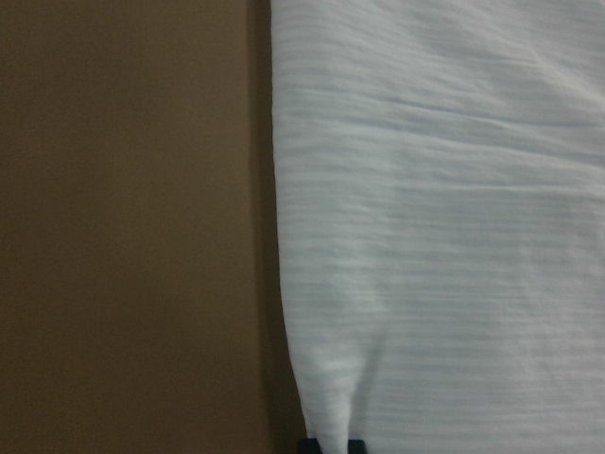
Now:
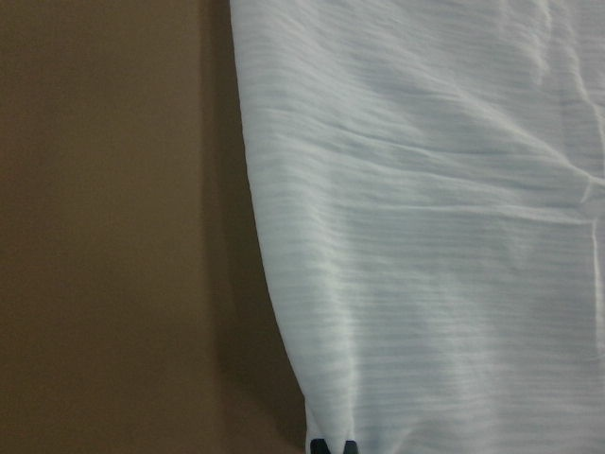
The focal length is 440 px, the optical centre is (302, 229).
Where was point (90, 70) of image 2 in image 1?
[122, 33]
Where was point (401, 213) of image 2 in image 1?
[473, 194]
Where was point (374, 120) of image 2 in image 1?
[441, 88]
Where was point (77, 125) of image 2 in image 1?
[107, 94]
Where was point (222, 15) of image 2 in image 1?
out of view
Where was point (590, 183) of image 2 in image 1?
out of view
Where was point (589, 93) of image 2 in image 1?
out of view
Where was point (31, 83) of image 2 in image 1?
[57, 49]
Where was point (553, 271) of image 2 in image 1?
out of view
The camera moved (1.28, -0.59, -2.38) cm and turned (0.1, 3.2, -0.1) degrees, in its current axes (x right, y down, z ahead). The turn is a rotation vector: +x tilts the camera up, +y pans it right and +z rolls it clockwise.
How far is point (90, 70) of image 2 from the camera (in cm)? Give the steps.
Match in image 1: (122, 33)
Lens distortion: small
Without the rotation = (122, 33) rotated by (-0.1, -3.2, 0.1) degrees = (93, 29)
Shift in y = 29 - 70 = -41 px
Pixels from centre = 29 - 229 = -200 px
Depth = (focal length × move down - pixels from centre × move ahead) / shift = (440 × (-0.59) - (-200) × (-2.38)) / (-41) = (-259.6 - 476) / (-41) = -735.6 / (-41) = 17.9 cm
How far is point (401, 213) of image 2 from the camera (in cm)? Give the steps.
Match in image 1: (473, 194)
Lens distortion: small
Without the rotation = (473, 194) rotated by (-0.1, -3.2, 0.1) degrees = (445, 196)
Shift in x = 445 - 401 = 44 px
Pixels from centre = 445 - 302 = 143 px
Depth = (focal length × move right - pixels from centre × move ahead) / shift = (440 × 1.28 - 143 × (-2.38)) / 44 = (563.2 - (-340.34)) / 44 = 903.54 / 44 = 20.5 cm
